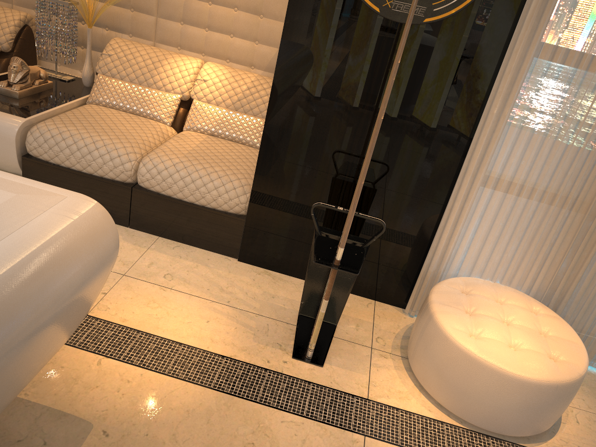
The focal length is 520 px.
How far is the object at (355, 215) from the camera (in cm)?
228.5
